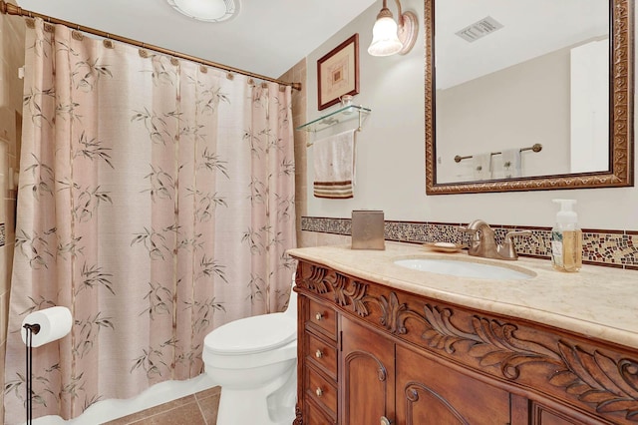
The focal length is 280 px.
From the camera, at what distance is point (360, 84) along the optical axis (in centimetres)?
164

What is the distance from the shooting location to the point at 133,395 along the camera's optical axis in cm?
158

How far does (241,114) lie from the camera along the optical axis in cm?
195

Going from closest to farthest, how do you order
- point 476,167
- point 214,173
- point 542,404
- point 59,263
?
point 542,404, point 476,167, point 59,263, point 214,173

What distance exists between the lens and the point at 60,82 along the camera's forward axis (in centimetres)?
142

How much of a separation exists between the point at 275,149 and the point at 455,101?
127cm

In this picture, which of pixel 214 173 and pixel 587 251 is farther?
pixel 214 173

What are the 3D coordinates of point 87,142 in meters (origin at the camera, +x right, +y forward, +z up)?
(-1.25, 1.50, 0.38)

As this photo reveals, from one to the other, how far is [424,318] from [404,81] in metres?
1.17

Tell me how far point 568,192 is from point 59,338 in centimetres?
213

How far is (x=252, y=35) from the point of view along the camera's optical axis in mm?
1815

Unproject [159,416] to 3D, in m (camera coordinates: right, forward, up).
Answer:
(-0.91, 1.59, -1.16)

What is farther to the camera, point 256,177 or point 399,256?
point 256,177

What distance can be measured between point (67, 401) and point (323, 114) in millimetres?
2180

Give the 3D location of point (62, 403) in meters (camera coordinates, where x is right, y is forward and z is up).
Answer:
(-1.31, 1.42, -0.97)

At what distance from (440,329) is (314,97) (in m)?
1.84

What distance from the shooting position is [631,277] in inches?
27.2

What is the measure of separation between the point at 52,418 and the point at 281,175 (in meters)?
1.85

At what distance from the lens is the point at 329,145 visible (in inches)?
70.2

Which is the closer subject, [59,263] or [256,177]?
[59,263]

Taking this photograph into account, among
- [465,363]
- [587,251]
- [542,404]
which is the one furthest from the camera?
[587,251]

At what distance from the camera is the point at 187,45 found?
1.93m

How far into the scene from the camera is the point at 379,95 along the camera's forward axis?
1515 mm
